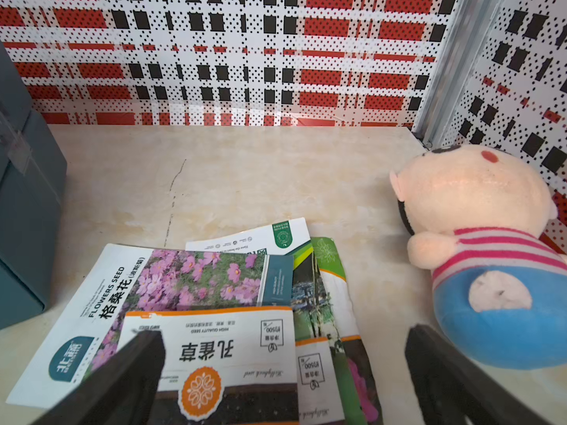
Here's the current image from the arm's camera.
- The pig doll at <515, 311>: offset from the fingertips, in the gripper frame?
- You'd move 0.135m to the right, 0.033m down and 0.047m forward.
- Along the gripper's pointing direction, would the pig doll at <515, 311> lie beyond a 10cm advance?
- No.
